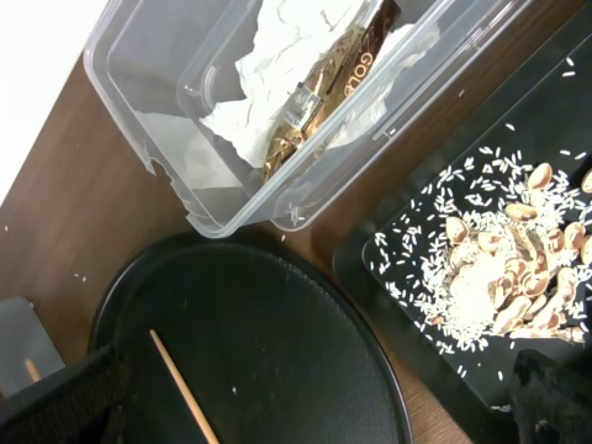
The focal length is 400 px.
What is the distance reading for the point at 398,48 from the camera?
188mm

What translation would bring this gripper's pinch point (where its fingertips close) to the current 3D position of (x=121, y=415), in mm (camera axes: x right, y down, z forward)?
(-46, 11, 1)

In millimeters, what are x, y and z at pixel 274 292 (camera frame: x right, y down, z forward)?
(-18, 63, 356)

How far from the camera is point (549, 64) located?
9.90 inches

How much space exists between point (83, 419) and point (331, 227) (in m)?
0.263

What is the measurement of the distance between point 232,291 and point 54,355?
0.290 meters

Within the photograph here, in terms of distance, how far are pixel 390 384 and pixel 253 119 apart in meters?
0.236

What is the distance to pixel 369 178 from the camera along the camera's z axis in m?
0.314

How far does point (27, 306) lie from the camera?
0.530m

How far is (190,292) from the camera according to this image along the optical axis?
40.2 centimetres

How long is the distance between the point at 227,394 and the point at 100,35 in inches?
12.72

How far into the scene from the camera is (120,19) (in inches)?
11.52

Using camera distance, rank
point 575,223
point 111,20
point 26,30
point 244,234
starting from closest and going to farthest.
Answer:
point 575,223
point 111,20
point 244,234
point 26,30

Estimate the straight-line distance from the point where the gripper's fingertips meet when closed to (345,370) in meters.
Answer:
0.253

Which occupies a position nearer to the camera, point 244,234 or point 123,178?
point 244,234

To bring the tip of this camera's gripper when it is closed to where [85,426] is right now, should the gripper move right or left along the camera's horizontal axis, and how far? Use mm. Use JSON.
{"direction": "left", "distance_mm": 47}

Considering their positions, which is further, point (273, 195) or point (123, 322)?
point (123, 322)

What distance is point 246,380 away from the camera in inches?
14.84

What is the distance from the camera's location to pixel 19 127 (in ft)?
1.595

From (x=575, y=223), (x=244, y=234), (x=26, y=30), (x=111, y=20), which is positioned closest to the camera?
(x=575, y=223)

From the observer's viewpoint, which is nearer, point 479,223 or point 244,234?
point 479,223

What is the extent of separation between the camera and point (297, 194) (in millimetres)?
334

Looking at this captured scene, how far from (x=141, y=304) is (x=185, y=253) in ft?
0.286

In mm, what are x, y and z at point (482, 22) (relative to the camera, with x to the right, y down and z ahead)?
(129, -137, 266)

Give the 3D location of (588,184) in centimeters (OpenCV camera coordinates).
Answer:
(18.8, -2.4, 24.4)

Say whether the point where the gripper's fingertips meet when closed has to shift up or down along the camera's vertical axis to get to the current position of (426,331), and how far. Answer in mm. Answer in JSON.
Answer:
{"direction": "down", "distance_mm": 48}

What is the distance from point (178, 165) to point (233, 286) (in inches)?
5.35
